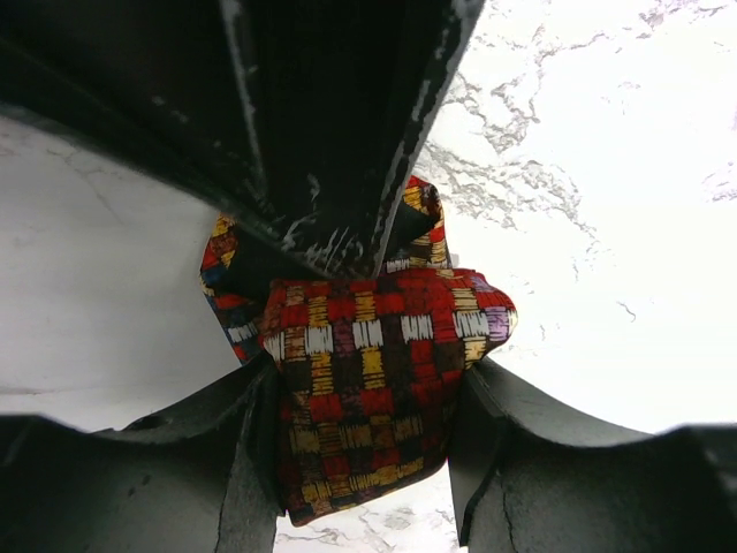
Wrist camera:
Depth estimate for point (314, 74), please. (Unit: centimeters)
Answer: 6.1 cm.
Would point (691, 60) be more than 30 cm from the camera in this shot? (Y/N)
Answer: N.
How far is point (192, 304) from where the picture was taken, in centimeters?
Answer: 14.5 cm.
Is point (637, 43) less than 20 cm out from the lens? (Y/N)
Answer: Y.
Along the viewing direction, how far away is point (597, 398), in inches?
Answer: 7.5 in.
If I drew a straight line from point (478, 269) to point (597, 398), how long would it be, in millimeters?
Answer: 85 mm.
